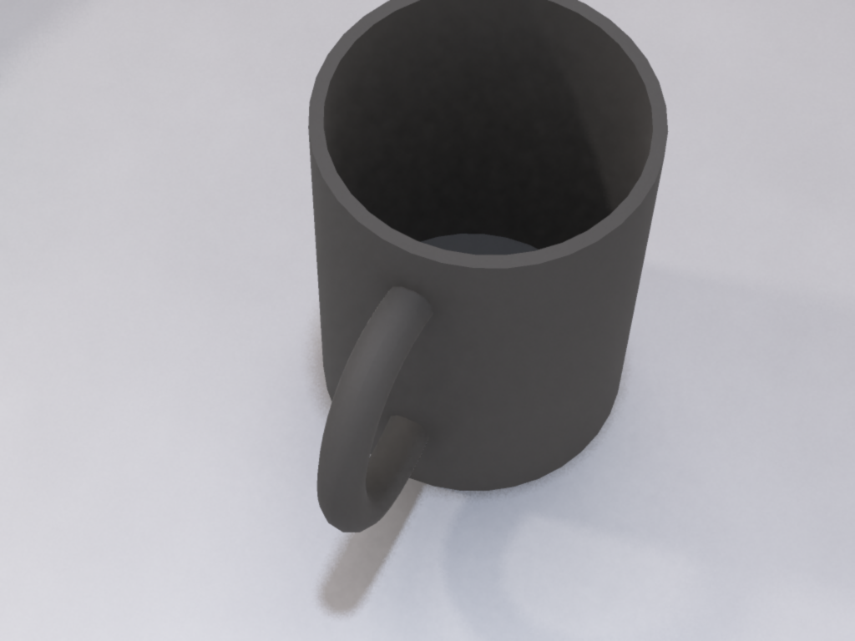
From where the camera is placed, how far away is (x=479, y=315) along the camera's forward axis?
39.5 cm

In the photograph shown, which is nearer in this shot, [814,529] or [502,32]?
[502,32]

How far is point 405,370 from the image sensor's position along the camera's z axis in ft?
1.382

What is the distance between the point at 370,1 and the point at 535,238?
0.092 metres

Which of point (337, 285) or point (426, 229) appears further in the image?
point (426, 229)

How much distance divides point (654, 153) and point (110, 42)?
0.190 meters

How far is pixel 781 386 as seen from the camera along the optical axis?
1.565 feet

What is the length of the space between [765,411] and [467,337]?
0.338 feet

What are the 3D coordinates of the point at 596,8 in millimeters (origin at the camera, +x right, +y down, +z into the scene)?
(45, -84, 536)

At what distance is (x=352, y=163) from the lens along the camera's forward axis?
1.445ft

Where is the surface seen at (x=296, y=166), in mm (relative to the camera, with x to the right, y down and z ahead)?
(-33, -39, 508)

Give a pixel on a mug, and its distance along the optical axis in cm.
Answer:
(475, 177), 47.3 cm

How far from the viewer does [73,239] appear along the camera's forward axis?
496 mm

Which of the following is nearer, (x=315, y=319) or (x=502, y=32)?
(x=502, y=32)

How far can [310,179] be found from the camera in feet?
1.660

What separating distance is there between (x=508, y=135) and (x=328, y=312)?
0.200 feet

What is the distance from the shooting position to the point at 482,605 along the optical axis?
17.60 inches

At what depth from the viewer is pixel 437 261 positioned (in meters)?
0.380
